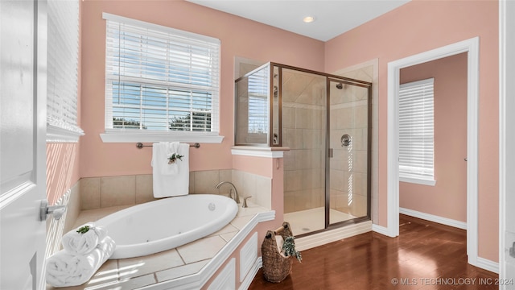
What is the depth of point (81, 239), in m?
1.193
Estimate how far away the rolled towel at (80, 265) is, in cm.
112.7
